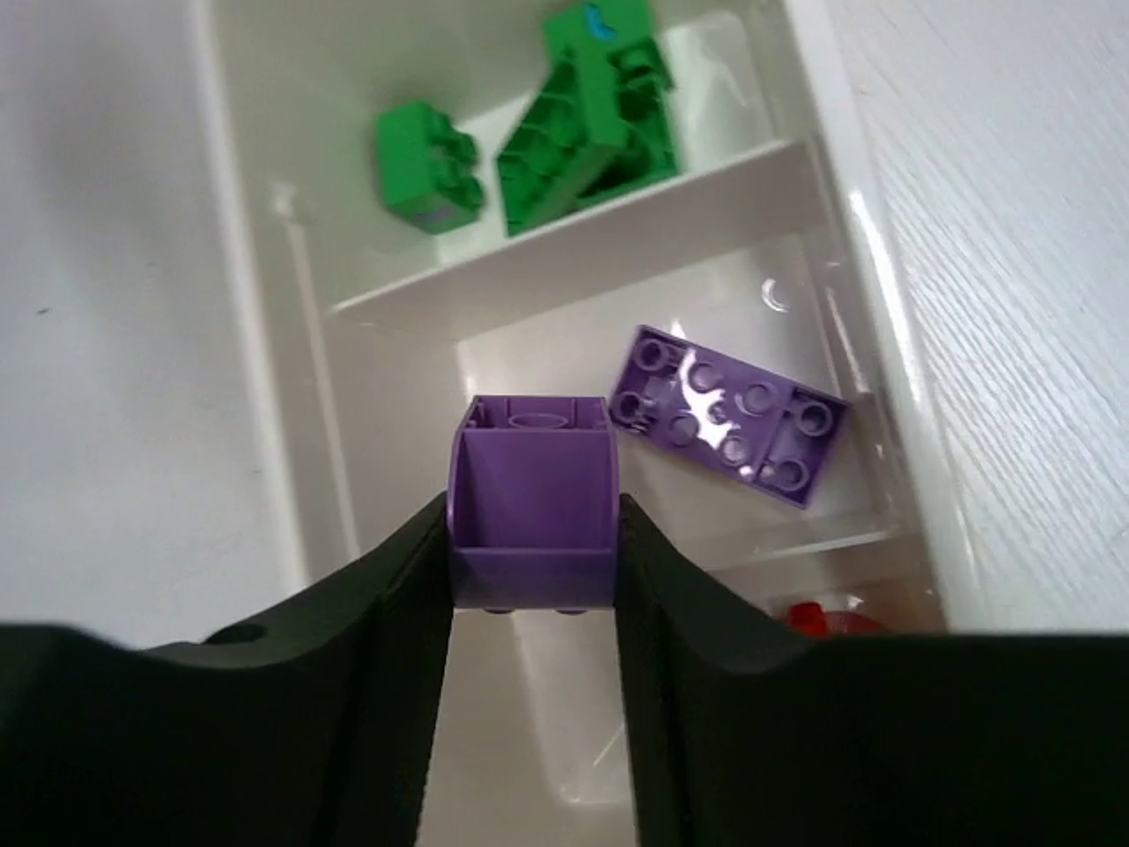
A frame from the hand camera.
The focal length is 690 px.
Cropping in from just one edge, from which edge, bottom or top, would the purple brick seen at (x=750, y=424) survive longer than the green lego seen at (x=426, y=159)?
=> top
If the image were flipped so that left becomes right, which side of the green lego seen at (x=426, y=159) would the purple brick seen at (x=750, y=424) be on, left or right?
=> left
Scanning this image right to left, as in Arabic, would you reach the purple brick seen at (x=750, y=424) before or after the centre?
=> before
